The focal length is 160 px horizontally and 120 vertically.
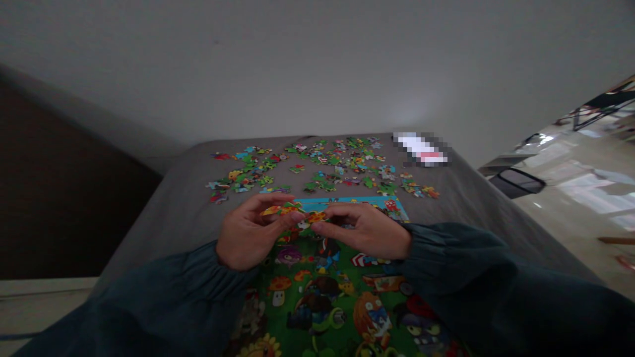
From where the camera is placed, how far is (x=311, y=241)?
0.825ft

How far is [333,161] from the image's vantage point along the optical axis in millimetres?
389

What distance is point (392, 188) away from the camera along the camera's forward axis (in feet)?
1.120

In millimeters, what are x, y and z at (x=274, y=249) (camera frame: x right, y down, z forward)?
(-71, 141, 240)

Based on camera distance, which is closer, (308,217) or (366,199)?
(308,217)

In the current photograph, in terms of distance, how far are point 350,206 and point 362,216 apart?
0.020 m

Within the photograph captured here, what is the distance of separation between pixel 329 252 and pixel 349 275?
0.046 m

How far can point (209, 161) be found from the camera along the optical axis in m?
0.362

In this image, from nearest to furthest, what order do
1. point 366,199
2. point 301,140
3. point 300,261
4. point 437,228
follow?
1. point 437,228
2. point 300,261
3. point 366,199
4. point 301,140

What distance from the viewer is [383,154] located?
0.421m

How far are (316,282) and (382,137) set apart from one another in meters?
0.467

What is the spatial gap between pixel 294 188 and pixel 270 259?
0.542 ft

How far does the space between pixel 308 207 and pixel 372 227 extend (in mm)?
144

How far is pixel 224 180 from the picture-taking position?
0.331 meters

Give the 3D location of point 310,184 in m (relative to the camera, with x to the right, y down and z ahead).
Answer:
(-0.025, 0.015, 0.337)

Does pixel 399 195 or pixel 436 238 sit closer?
pixel 436 238

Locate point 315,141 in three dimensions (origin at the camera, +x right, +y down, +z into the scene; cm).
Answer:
(-1.9, -13.9, 44.1)

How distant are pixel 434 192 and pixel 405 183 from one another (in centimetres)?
6.1

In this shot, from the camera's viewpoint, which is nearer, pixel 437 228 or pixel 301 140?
pixel 437 228

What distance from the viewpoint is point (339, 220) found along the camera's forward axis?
0.239 metres

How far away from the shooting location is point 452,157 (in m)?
0.409

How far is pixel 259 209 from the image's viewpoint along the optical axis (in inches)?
7.89

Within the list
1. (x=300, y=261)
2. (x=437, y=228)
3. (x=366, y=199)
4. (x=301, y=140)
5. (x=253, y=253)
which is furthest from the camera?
(x=301, y=140)
